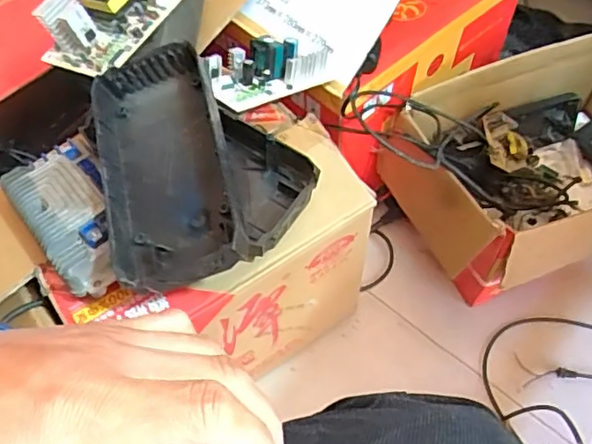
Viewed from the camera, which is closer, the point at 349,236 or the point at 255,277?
the point at 255,277

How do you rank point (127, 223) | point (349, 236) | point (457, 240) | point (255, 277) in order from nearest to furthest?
point (127, 223)
point (255, 277)
point (349, 236)
point (457, 240)

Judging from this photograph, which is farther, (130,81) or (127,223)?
(130,81)

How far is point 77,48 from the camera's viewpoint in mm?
611

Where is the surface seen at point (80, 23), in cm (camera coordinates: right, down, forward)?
(-21.8, -20.1, 59.2)

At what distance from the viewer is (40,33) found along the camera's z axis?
2.661 feet

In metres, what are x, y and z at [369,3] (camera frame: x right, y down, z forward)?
(0.083, -0.246, 0.651)

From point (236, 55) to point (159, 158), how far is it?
0.175 meters

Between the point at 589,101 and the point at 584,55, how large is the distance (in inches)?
5.37

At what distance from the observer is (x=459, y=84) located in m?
0.819

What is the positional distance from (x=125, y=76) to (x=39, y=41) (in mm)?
356

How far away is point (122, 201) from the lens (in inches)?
19.48

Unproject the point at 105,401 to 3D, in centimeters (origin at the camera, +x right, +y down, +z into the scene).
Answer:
(-6.4, 6.0, 19.5)

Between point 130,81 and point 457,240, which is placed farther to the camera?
point 457,240

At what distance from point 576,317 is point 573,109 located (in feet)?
1.091

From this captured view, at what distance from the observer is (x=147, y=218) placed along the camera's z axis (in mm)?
506

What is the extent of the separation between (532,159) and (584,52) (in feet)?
0.556

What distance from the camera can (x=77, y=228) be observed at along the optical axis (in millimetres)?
493

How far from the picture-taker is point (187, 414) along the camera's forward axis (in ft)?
0.653

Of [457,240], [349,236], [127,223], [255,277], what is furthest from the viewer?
[457,240]

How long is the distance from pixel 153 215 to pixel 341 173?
0.189 m

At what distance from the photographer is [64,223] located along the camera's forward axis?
1.624ft

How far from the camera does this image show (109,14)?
1.959ft
